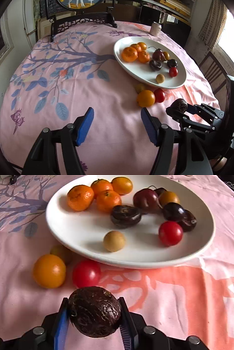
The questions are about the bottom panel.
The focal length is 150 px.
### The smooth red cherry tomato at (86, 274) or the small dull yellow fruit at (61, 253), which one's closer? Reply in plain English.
Between the small dull yellow fruit at (61, 253) and the smooth red cherry tomato at (86, 274), the lens is nearest to the smooth red cherry tomato.

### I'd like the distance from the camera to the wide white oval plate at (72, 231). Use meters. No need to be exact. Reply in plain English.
The wide white oval plate at (72, 231) sits 0.20 meters from the camera.

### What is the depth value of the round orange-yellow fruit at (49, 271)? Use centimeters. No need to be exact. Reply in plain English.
In camera coordinates, the round orange-yellow fruit at (49, 271) has a depth of 14 centimeters.

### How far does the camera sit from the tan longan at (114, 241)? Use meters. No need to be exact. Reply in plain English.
Along the camera's viewing axis, the tan longan at (114, 241) is 0.16 meters out.

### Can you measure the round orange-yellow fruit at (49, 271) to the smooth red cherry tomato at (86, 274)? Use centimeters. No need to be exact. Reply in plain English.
A string stretched from the round orange-yellow fruit at (49, 271) to the smooth red cherry tomato at (86, 274) would measure 4 centimeters.

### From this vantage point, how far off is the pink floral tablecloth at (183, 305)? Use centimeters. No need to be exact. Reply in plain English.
The z-distance from the camera to the pink floral tablecloth at (183, 305) is 13 centimeters.

